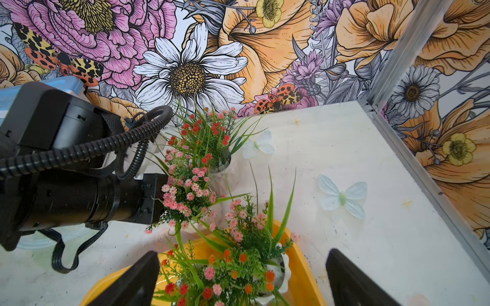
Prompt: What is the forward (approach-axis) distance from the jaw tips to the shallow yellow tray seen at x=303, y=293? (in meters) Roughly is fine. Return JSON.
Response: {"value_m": 0.09}

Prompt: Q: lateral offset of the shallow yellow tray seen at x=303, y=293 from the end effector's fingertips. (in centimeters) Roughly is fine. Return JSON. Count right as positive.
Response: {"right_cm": 10}

